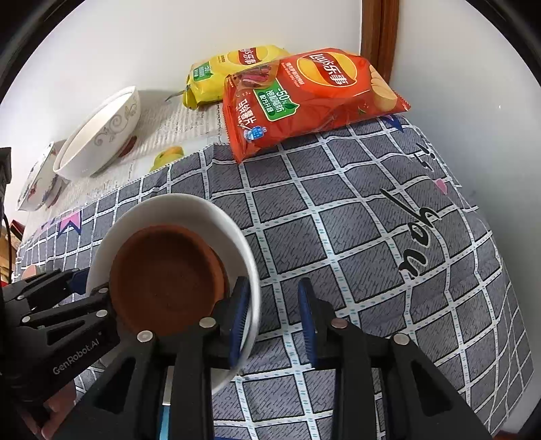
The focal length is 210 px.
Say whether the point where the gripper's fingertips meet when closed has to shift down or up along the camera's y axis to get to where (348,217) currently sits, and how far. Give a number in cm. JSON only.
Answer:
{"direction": "up", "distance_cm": 4.7}

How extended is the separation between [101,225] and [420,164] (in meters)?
0.370

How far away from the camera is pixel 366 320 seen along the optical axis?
115mm

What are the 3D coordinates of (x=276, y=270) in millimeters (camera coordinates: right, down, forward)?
(2, 27, 143)

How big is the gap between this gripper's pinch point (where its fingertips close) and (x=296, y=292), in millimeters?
14

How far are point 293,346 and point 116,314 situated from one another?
11.0 cm

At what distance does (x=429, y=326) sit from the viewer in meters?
0.111

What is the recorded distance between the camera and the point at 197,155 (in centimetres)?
19.6

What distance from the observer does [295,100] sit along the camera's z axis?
0.159m

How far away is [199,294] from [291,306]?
0.191 feet

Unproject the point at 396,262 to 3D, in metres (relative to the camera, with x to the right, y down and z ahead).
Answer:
(0.082, 0.022, 0.123)

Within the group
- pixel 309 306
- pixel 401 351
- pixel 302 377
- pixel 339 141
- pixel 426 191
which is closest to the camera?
pixel 401 351

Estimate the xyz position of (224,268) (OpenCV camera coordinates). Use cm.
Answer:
(-2.8, 2.1, 11.4)

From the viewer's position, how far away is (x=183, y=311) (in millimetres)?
104

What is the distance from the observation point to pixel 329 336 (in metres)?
0.072

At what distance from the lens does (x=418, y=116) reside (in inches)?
11.25

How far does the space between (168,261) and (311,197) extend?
115mm

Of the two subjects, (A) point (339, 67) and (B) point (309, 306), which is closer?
(B) point (309, 306)

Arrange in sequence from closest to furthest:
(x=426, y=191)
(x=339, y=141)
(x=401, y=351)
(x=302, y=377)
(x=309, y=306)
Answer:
(x=401, y=351) < (x=309, y=306) < (x=302, y=377) < (x=426, y=191) < (x=339, y=141)

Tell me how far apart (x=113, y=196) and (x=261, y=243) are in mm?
203

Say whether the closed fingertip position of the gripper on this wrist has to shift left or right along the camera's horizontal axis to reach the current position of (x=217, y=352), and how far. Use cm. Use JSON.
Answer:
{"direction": "left", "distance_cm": 2.2}

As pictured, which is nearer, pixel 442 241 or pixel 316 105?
pixel 442 241

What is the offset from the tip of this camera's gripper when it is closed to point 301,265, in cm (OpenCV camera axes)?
(1.7, -1.3, 1.2)

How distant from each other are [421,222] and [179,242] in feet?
0.563

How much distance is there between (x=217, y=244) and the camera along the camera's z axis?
117mm

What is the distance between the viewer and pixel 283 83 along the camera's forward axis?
0.163 m
